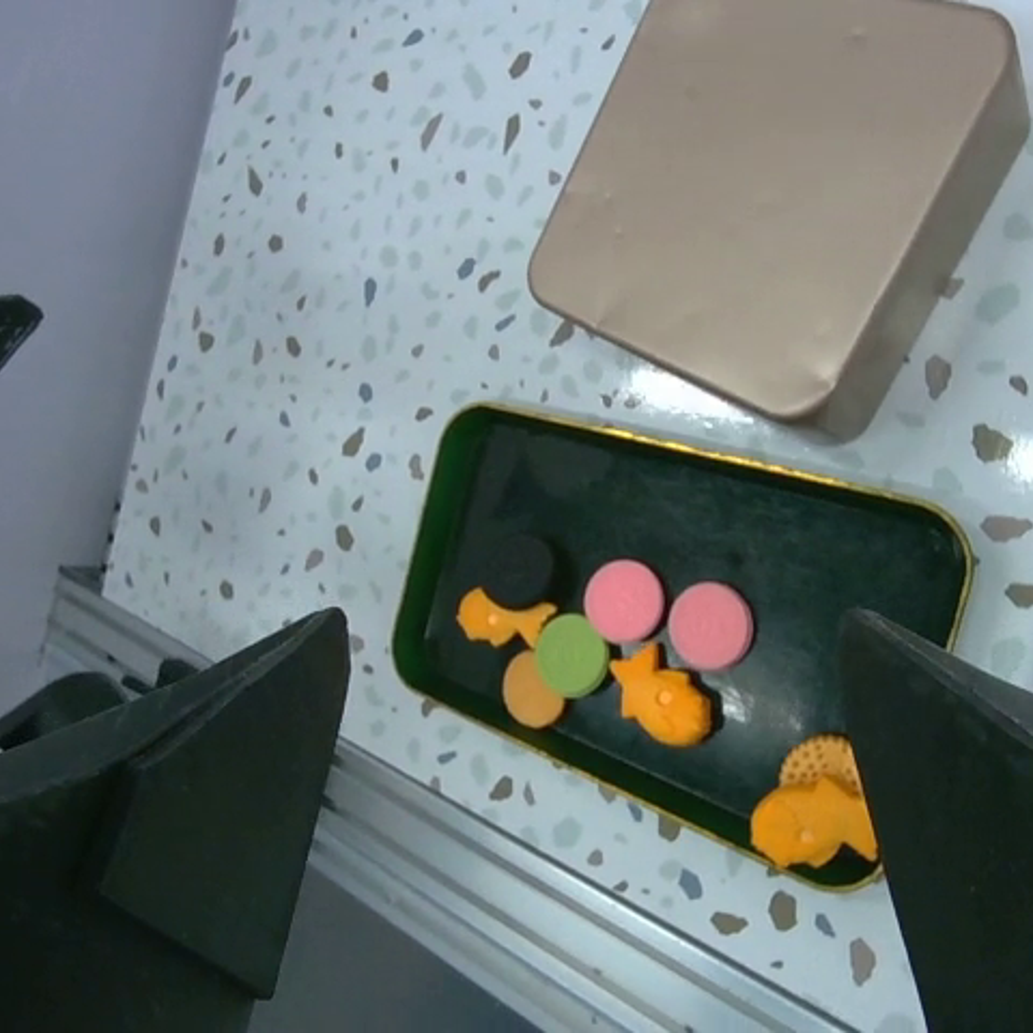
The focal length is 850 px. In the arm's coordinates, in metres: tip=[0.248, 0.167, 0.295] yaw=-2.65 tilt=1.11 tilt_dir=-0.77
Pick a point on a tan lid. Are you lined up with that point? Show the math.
Tan lid: at (793, 162)
Going straight down, the gripper lands at: (923, 644)
Offset right in the image ≈ -0.027 m
Offset up in the image ≈ 0.208 m
Image right, in the arm's axes = (cos(yaw), sin(yaw)) = (cos(-2.65), sin(-2.65)) = (-0.882, -0.472)
Image up, in the arm's axes = (-sin(yaw), cos(yaw)) = (0.472, -0.882)
Move = offset right * image right + offset up * image up = -0.027 * (-0.882, -0.472) + 0.208 * (0.472, -0.882) = (0.122, -0.171) m
Goal = tip + move = (0.248, 0.167) + (0.122, -0.171) = (0.370, -0.004) m
Distance to move = sqrt(0.122^2 + (-0.171)^2) = 0.210 m
Lined up (within 0.02 m)? 0.210 >= 0.02, so no
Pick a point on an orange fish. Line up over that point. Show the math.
Orange fish: at (487, 623)
Going straight down, the gripper lands at: (923, 644)
Offset right in the image ≈ -0.236 m
Offset up in the image ≈ 0.015 m
Image right, in the arm's axes = (cos(yaw), sin(yaw)) = (cos(-2.65), sin(-2.65)) = (-0.882, -0.472)
Image up, in the arm's axes = (-sin(yaw), cos(yaw)) = (0.472, -0.882)
Move = offset right * image right + offset up * image up = -0.236 * (-0.882, -0.472) + 0.015 * (0.472, -0.882) = (0.215, 0.098) m
Goal = tip + move = (0.248, 0.167) + (0.215, 0.098) = (0.463, 0.265) m
Distance to move = sqrt(0.215^2 + 0.098^2) = 0.236 m
Lined up already (within 0.02 m)? 0.236 >= 0.02, so no
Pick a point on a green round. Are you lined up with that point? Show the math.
Green round: at (573, 655)
Going straight down, the gripper lands at: (923, 644)
Offset right in the image ≈ -0.180 m
Offset up in the image ≈ -0.004 m
Image right, in the arm's axes = (cos(yaw), sin(yaw)) = (cos(-2.65), sin(-2.65)) = (-0.882, -0.472)
Image up, in the arm's axes = (-sin(yaw), cos(yaw)) = (0.472, -0.882)
Move = offset right * image right + offset up * image up = -0.180 * (-0.882, -0.472) + (-0.004) * (0.472, -0.882) = (0.157, 0.088) m
Goal = tip + move = (0.248, 0.167) + (0.157, 0.088) = (0.405, 0.255) m
Distance to move = sqrt(0.157^2 + 0.088^2) = 0.180 m
Lined up (within 0.02 m)? 0.180 >= 0.02, so no
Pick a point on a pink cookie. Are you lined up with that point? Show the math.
Pink cookie: at (620, 590)
Going straight down, the gripper lands at: (923, 644)
Offset right in the image ≈ -0.149 m
Offset up in the image ≈ 0.030 m
Image right, in the arm's axes = (cos(yaw), sin(yaw)) = (cos(-2.65), sin(-2.65)) = (-0.882, -0.472)
Image up, in the arm's axes = (-sin(yaw), cos(yaw)) = (0.472, -0.882)
Move = offset right * image right + offset up * image up = -0.149 * (-0.882, -0.472) + 0.030 * (0.472, -0.882) = (0.146, 0.044) m
Goal = tip + move = (0.248, 0.167) + (0.146, 0.044) = (0.394, 0.211) m
Distance to move = sqrt(0.146^2 + 0.044^2) = 0.152 m
Lined up (within 0.02 m)? 0.152 >= 0.02, so no
